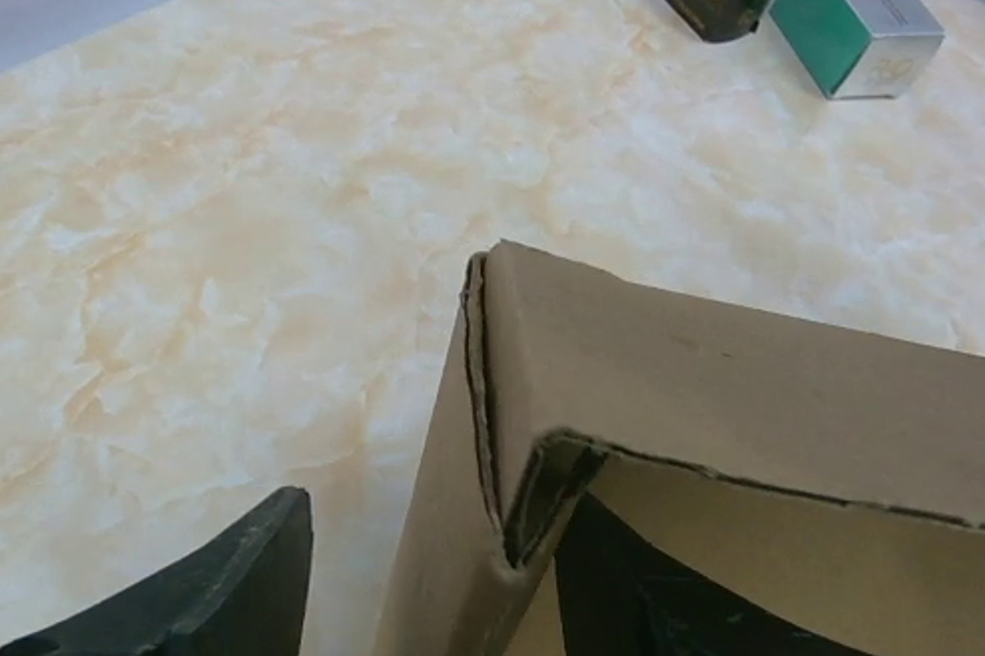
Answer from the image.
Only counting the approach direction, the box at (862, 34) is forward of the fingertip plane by 0.330 m.
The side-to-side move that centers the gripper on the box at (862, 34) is 0.226 m right.
